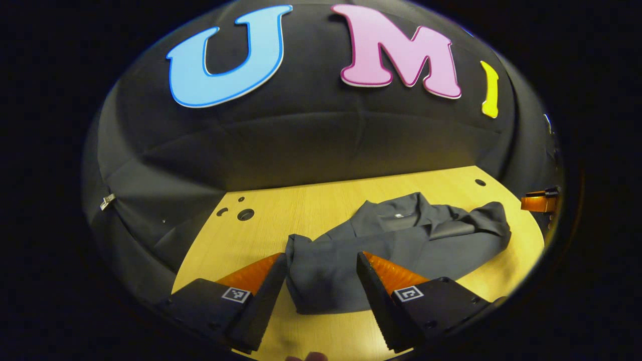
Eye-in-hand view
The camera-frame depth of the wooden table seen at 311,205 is 42 cm.
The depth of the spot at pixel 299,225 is 36 cm.
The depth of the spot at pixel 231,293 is 6 cm.
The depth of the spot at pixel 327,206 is 41 cm.
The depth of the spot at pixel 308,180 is 48 cm.
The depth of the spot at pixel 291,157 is 41 cm.
